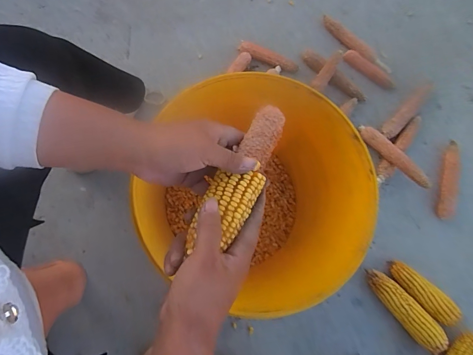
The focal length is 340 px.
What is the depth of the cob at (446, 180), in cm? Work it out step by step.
Endpoints: (453, 141), (444, 220)
Real size ≈ 17.2 cm
Size in pixels = √((453 - 444)² + (220 - 141)²) = 80 px
Distance from the camera = focal length · real size / size in pixels = 340 · 17.2 / 80 = 73.1 cm
